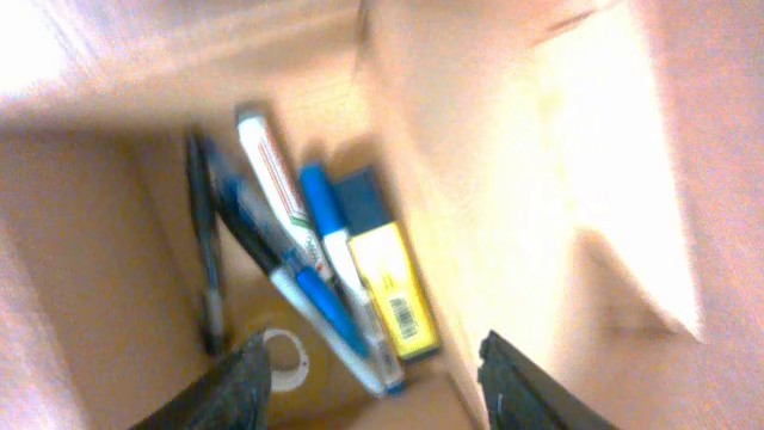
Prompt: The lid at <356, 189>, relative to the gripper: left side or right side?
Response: Left

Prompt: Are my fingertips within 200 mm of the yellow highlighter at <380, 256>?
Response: Yes

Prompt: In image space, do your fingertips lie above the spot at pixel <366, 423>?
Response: Yes

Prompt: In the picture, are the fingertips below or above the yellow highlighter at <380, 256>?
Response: Below

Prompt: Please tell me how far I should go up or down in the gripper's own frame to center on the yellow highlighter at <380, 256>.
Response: Down 3.8 cm

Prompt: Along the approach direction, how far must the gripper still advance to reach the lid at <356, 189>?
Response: 12.3 cm

